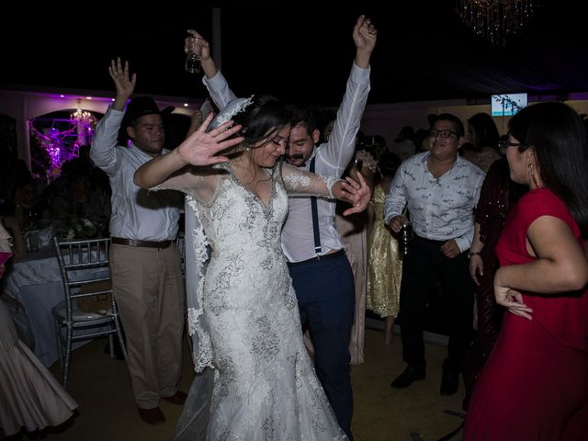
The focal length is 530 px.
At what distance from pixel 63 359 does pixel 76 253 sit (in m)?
1.00

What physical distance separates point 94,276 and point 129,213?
0.75 meters

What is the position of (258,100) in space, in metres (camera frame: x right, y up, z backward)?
(-0.14, 0.48, -2.12)

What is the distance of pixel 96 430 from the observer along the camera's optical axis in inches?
126

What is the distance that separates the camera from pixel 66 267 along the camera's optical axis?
11.9ft

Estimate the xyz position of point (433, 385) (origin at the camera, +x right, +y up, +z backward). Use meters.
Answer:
(0.98, -1.16, -3.75)

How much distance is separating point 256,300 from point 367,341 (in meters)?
2.71

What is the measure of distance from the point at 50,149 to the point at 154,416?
11757 mm

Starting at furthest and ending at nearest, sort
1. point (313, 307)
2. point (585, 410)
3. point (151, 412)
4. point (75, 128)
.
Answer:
point (75, 128) > point (151, 412) > point (313, 307) > point (585, 410)

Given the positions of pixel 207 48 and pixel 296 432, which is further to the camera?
pixel 207 48

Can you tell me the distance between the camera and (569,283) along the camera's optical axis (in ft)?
5.13

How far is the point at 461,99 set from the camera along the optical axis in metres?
14.8

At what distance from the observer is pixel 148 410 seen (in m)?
3.28

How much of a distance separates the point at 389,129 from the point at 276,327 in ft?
46.8

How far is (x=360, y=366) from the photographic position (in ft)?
13.5

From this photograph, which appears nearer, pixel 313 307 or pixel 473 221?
pixel 313 307

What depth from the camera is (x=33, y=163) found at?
1310 cm

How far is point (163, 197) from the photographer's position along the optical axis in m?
3.31

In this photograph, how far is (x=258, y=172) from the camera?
7.57 ft

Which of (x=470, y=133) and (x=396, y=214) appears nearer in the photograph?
(x=396, y=214)

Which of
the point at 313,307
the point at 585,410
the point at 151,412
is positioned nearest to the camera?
the point at 585,410

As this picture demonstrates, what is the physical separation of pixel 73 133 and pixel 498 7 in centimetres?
1103

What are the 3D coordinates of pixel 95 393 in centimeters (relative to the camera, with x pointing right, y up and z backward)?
(-139, -121, -372)
